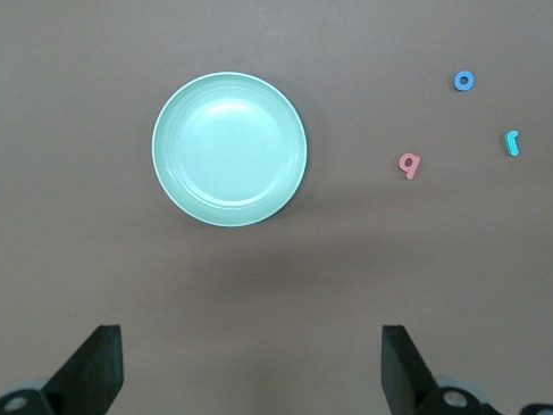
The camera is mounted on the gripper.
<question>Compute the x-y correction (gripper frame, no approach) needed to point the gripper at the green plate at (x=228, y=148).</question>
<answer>5.9 cm left, 5.1 cm up.</answer>
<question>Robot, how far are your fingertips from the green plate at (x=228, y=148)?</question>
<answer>43.0 cm.</answer>
